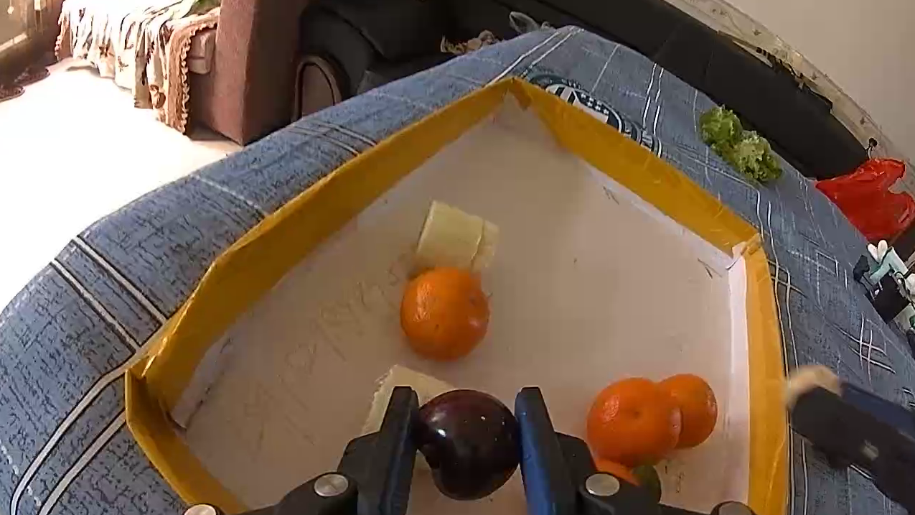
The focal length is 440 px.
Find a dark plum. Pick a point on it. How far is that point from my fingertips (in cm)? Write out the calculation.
Where the fingertips would meet: at (466, 400), depth ≈ 13.1 cm
Dark plum: at (469, 437), depth ≈ 10.3 cm
Ahead = object depth − fingertip depth = 10.3 − 13.1 = -2.8 cm
Right of the fingertips ≈ 0.1 cm
Down from the fingertips ≈ 0.2 cm
Straight-line distance = √(ahead² + right² + down²) = √((-2.8)² + 0.1² + 0.2²) = 2.8 cm
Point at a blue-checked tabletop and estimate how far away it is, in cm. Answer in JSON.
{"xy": [110, 261], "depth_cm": 14.0}
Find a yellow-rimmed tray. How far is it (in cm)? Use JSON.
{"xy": [655, 164], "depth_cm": 29.6}
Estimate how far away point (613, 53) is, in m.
0.57
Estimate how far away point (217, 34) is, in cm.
102.5
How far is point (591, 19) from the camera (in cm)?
128.7
